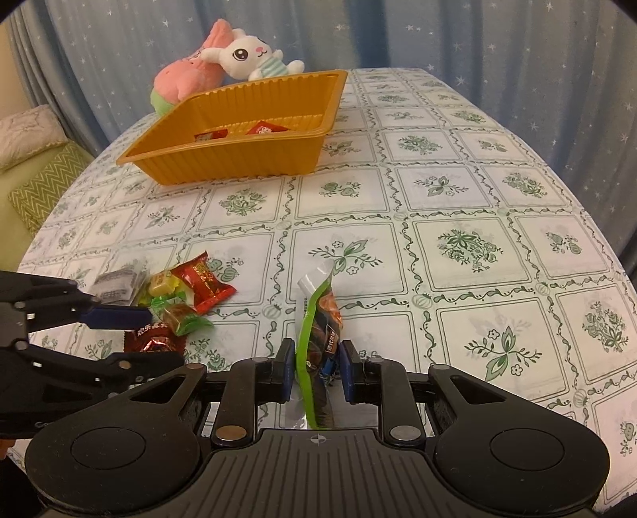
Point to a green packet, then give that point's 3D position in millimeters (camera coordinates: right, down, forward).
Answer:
(318, 318), at (0, 19, 133)

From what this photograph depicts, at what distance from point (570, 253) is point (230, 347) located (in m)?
0.28

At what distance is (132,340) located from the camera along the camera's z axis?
183mm

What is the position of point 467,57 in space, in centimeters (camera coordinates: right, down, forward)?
(40.2, -58.3, 56.1)

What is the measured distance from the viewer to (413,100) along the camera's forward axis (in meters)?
0.41

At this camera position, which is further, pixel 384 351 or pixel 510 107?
pixel 510 107

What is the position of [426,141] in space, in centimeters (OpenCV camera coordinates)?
(13.3, -16.6, 32.3)

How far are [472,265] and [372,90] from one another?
43.2 centimetres

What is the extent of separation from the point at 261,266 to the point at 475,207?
0.19 meters

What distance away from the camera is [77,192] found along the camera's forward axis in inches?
16.18

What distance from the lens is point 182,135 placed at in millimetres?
388

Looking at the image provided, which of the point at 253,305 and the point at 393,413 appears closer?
the point at 393,413

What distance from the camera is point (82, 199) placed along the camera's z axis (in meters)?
0.39

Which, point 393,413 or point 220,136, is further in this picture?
point 220,136

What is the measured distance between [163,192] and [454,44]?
773mm

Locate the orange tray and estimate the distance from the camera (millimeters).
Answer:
[238,159], 286 millimeters

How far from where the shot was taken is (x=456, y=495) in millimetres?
37

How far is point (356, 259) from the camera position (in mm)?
219

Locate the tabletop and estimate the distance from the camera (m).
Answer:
(457, 247), 0.213 m

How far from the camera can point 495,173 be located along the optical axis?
26.7 cm
